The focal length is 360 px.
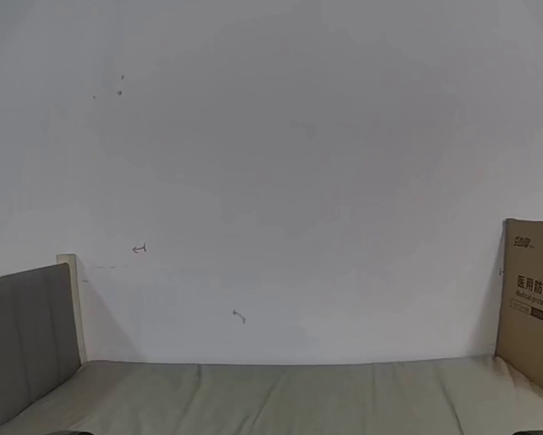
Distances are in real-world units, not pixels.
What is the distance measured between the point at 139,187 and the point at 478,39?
1.344 metres

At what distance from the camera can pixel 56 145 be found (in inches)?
46.21

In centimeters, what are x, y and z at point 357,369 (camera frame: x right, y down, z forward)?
(27.1, 48.0, 103.6)

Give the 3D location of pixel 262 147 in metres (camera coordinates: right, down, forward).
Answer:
(-0.032, -0.226, 1.142)

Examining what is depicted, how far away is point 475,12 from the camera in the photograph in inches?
43.83

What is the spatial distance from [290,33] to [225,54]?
0.234 meters

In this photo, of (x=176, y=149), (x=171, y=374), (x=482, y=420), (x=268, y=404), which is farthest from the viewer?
(x=176, y=149)

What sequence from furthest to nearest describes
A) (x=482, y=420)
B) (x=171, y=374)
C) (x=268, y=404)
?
(x=171, y=374)
(x=268, y=404)
(x=482, y=420)

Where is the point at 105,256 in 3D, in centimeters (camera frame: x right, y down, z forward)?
(-57.9, 11.9, 115.6)

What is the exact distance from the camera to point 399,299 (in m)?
1.112

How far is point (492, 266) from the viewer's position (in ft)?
3.607

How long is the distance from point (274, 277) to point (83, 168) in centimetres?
77.8

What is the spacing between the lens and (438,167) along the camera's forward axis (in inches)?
43.91

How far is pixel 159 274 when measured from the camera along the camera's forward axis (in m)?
1.147

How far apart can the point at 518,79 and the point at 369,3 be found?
63.4 centimetres

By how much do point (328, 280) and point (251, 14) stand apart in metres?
0.967

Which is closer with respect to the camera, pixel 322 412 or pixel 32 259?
pixel 322 412

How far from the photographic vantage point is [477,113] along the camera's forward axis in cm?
111.0

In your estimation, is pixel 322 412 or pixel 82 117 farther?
pixel 82 117

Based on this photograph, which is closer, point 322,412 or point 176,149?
point 322,412

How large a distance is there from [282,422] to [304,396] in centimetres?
14.9

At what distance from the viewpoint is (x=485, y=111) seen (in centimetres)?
110.9

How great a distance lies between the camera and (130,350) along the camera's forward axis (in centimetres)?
114.4
